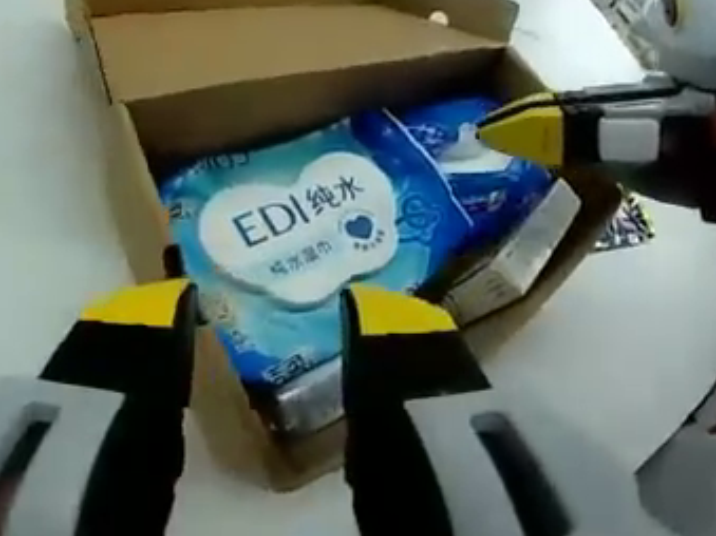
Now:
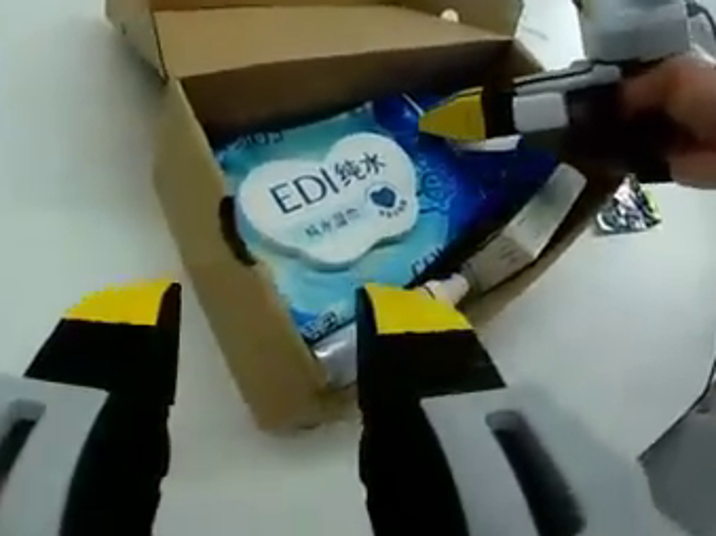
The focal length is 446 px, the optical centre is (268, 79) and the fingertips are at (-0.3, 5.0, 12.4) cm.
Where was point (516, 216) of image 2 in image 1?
[505, 246]
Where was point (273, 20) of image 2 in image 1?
[242, 24]
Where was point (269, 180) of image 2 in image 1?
[232, 209]
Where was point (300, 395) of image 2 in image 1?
[255, 455]
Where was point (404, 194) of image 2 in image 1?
[383, 223]
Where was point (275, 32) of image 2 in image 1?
[242, 41]
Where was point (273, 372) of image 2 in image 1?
[229, 426]
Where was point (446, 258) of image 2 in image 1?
[426, 291]
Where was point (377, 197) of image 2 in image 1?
[351, 227]
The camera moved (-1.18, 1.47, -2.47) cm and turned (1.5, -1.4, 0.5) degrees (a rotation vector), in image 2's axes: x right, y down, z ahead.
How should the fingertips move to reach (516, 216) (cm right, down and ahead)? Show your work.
Match in image 1: (505, 246)
Lens distortion: too large to triangulate
Depth ≈ 22.7 cm
Right of the camera ≈ 14.7 cm
Down from the camera ≈ 8.1 cm
From the fingertips = (right, down, depth) - fingertips = (14.7, 8.1, 22.7) - (-0.3, 5.0, 12.4) = (15.0, 3.1, 10.3) cm
Would the fingertips close on that exact spot? no
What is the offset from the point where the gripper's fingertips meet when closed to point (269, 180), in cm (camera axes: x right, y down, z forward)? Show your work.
Match in image 1: (232, 209)
Lens distortion: small
Without the rotation = (232, 209) rotated by (-1.5, 1.4, -0.5) degrees = (244, 222)
Shift in y = 222 - 180 = 42 px
Pixels from centre = 222 - 79 = 143 px
Depth = (focal length · move down - pixels from centre · move ahead) / shift = (446 · 1.47 - 143 · (-2.47)) / 42 = (655.62 - (-353.21)) / 42 = 1008.83 / 42 = 24.0 cm
Right of the camera = (x - centre x) · depth / focal length = (269 - 268) · 24.0 / 446 = 0.1 cm
Down from the camera = (y - centre y) · depth / focal length = (180 - 79) · 24.0 / 446 = 5.4 cm
From the fingertips = (right, down, depth) - fingertips = (0.1, 5.4, 24.0) - (-0.3, 5.0, 12.4) = (0.4, 0.4, 11.6) cm
Would the fingertips close on that exact spot? no
